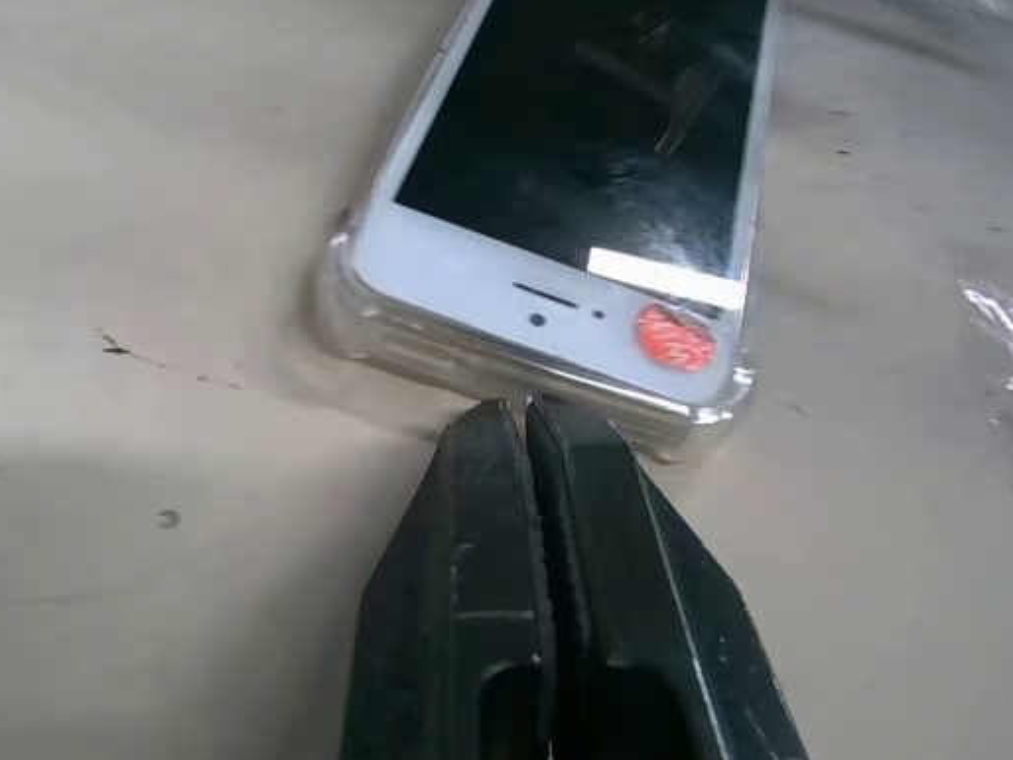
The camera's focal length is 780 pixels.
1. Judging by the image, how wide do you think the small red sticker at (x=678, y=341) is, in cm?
1.1 centimeters
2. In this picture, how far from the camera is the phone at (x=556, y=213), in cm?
12.1 centimeters
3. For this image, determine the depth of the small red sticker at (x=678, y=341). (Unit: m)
0.111 meters
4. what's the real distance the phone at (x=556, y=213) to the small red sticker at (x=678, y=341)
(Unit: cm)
2.8 centimeters
